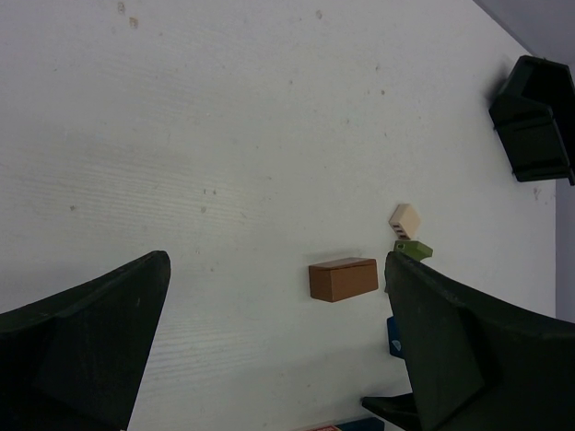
(1) is the reddish brown block @ column 343, row 279 closer than 50 cm to the camera
Solution: yes
(2) Of the two, the small tan cube @ column 406, row 218 and the point at column 525, row 215, which one is farther back?
Solution: point at column 525, row 215
(3) Estimate the real-world distance between the small tan cube @ column 406, row 218 and the reddish brown block @ column 343, row 279. Measure in centimetres. Roughly is fine.
Solution: 13
(4) Guess how far the point at column 97, row 200 is from the lens. Measure in centimetres. Roughly is fine.
Solution: 23
